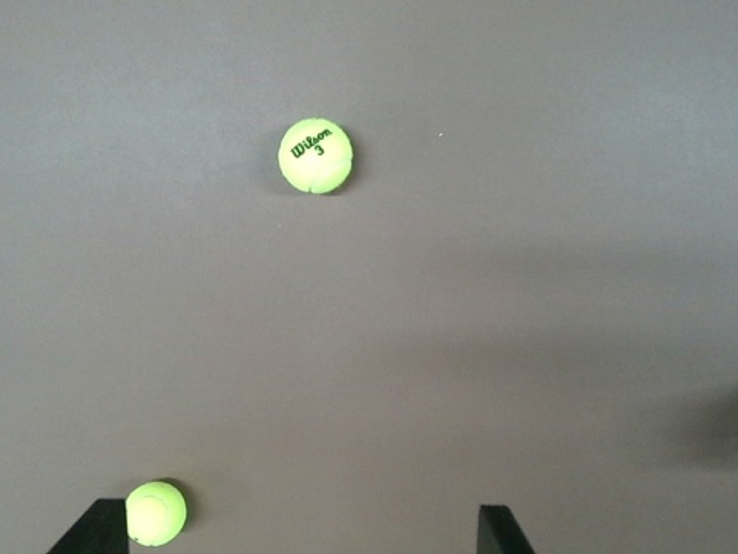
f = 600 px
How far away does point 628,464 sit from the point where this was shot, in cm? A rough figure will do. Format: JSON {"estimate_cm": 65}
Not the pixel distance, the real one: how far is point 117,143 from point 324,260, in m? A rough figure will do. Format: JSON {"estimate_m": 0.24}
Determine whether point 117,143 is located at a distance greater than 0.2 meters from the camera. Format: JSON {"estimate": true}
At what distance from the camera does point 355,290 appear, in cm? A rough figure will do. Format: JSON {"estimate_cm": 62}
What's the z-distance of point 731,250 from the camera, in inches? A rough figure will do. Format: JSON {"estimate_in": 24}
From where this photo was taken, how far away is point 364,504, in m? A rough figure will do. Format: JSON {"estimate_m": 0.65}
